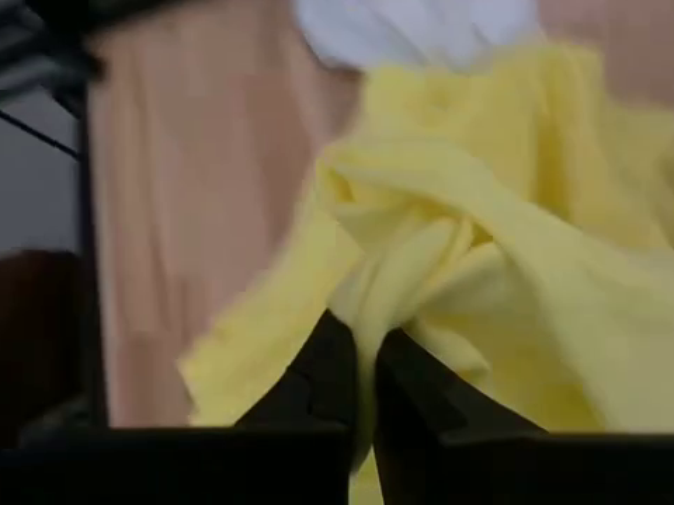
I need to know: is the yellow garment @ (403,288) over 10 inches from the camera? No.
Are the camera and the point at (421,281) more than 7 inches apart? No.
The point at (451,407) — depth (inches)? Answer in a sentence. From where the picture was taken, the point at (451,407) is about 2.5 inches away.
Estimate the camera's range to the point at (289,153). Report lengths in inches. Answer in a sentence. The point at (289,153) has a depth from the camera of 13.6 inches.
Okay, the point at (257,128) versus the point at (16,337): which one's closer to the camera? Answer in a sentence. Of the point at (257,128) and the point at (16,337), the shallower in depth is the point at (257,128).
